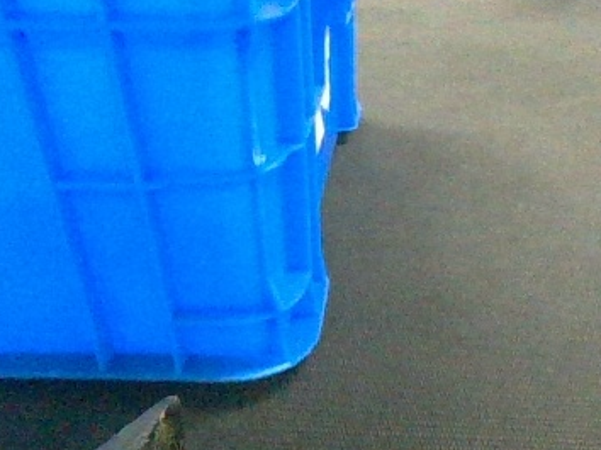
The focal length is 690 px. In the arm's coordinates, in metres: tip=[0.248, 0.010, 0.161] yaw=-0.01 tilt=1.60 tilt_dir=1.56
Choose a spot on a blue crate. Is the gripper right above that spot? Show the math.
Blue crate: pixel (101, 56)
Going straight down, the gripper lands: below the picture
Gap right in the picture ~ -0.097 m
Gap up in the picture ~ 0.126 m
Picture right, in the arm's axes = (cos(yaw), sin(yaw)) = (cos(-0.01), sin(-0.01)) = (1.000, -0.010)
Picture up, in the arm's axes = (-sin(yaw), cos(yaw)) = (0.010, 1.000)
Move = gap right * picture right + gap up * picture up = -0.097 * (1.000, -0.010) + 0.126 * (0.010, 1.000) = (-0.096, 0.127) m
Goal = tip + move = (0.248, 0.010) + (-0.096, 0.127) = (0.152, 0.137) m
Distance to move = sqrt((-0.096)**2 + 0.127**2) = 0.159 m
Lined up (within 0.02 m)? 0.159 >= 0.02, so no
